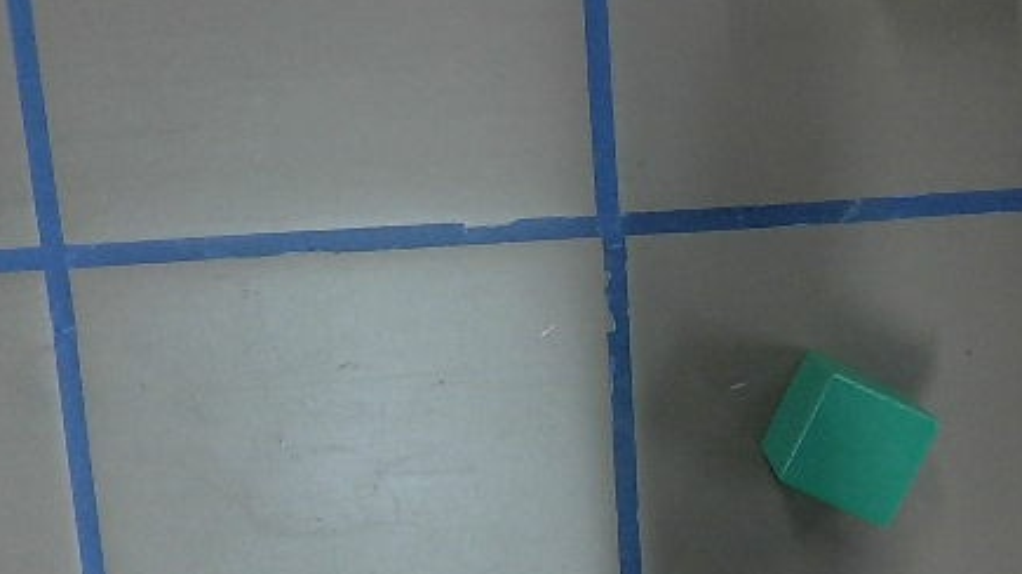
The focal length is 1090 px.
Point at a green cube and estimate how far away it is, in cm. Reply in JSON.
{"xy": [844, 441], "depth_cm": 43.4}
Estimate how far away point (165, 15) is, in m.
0.45
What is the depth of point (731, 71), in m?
0.46
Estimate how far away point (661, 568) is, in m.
0.49
